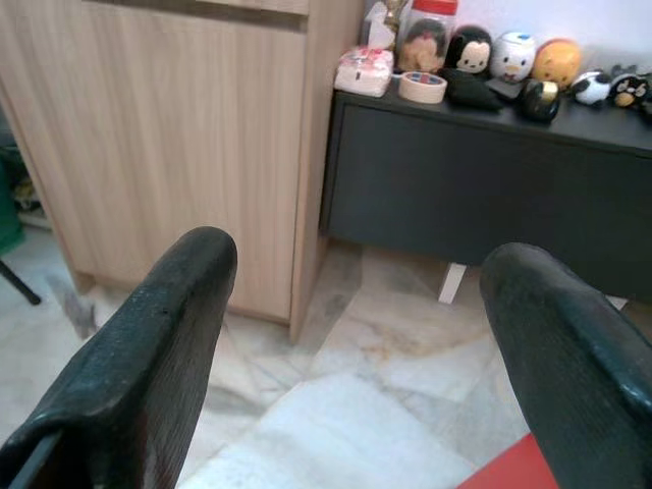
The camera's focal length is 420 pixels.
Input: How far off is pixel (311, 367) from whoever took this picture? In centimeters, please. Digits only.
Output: 95.0
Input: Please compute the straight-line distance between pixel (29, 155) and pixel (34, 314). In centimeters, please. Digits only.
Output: 40.3
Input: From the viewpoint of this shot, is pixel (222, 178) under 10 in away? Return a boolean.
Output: false
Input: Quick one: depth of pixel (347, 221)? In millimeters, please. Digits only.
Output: 944
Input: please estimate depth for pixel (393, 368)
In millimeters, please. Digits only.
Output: 969
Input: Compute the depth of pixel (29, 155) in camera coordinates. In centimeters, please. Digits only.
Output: 80.2
